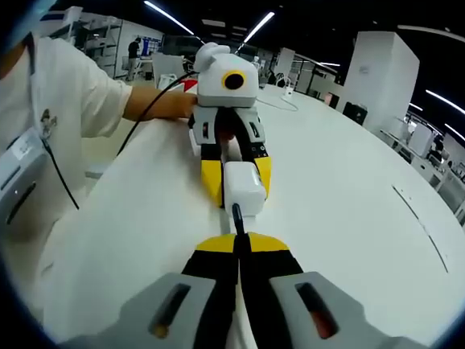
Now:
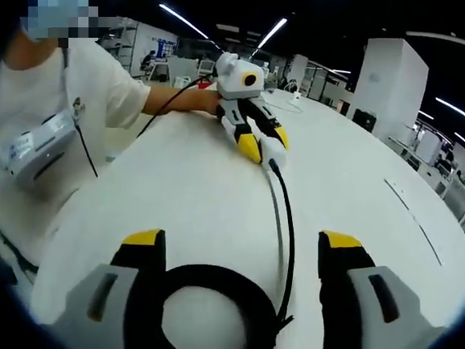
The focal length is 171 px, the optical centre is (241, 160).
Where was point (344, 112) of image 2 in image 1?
[334, 106]
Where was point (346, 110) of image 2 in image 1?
[335, 103]
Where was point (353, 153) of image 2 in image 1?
[356, 155]
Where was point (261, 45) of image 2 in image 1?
[247, 39]
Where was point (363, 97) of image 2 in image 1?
[353, 90]
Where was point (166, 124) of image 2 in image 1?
[148, 136]
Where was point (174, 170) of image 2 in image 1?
[160, 209]
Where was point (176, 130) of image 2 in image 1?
[158, 144]
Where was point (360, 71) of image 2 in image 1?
[350, 64]
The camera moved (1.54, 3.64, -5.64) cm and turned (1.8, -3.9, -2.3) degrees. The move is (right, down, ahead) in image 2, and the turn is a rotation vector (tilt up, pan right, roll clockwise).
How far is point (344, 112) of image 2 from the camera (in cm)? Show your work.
Match in image 1: (334, 106)
Lens distortion: too large to triangulate
Estimated depth ≈ 312.2 cm
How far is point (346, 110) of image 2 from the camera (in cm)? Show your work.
Match in image 1: (335, 103)
Lens distortion: too large to triangulate
Estimated depth ≈ 307.3 cm
